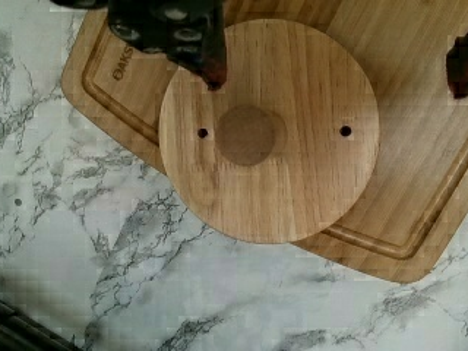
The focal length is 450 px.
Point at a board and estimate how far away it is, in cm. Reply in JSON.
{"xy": [443, 161], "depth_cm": 29.4}
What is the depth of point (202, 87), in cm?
29.1
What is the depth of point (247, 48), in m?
0.282
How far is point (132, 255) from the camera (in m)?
0.357
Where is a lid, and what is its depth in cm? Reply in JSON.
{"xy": [269, 132], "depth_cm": 22.0}
